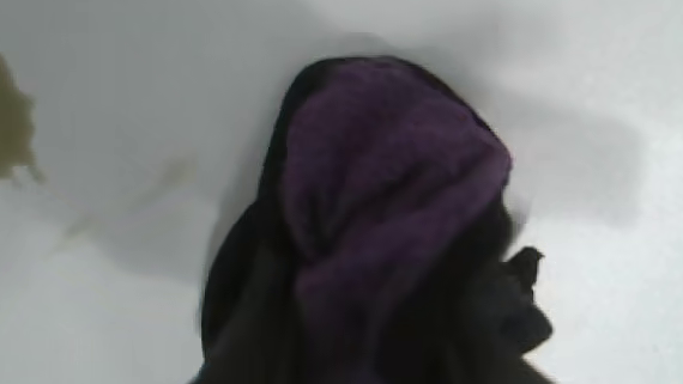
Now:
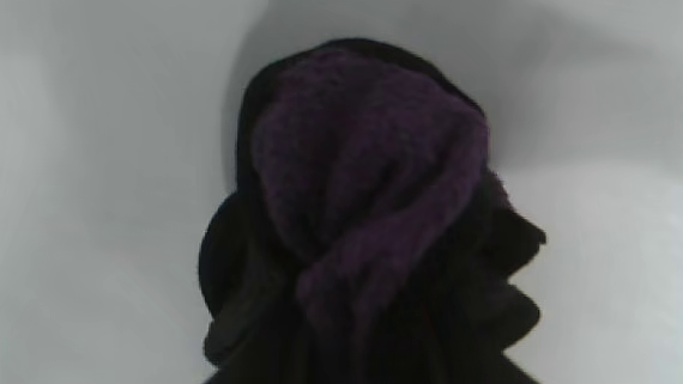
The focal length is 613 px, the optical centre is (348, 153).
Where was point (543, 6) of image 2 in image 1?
out of view
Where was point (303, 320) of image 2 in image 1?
on the gripper
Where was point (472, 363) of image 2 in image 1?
on the gripper
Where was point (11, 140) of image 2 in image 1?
out of view
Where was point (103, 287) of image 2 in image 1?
out of view
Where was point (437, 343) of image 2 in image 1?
on the gripper
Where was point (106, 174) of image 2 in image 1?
out of view
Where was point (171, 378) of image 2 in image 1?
out of view
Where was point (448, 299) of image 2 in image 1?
on the gripper
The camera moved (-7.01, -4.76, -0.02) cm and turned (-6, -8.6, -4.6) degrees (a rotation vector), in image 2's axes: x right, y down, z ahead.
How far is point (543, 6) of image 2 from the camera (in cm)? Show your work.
In image 1: out of view, so can't triangulate
Depth ~ 11.9 cm
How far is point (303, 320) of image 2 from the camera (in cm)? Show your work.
In image 1: it moves with the camera, so can't triangulate
Depth ~ 9.4 cm
